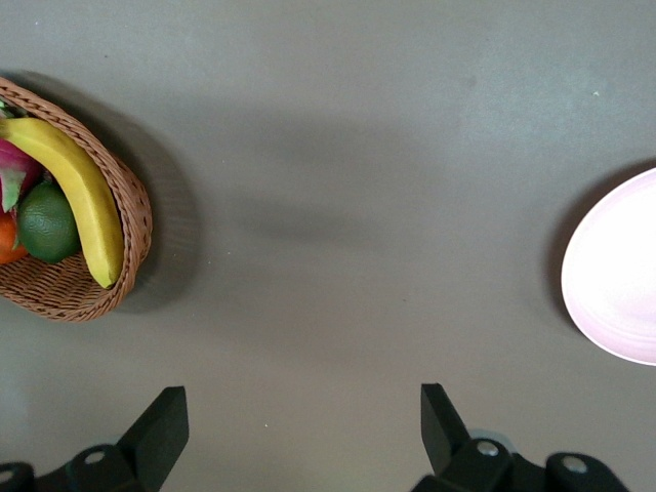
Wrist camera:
L/R of the banana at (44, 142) w.r.t. gripper:
Left.
forward distance from the fingertips along the approach axis to the banana:
9.7 inches.
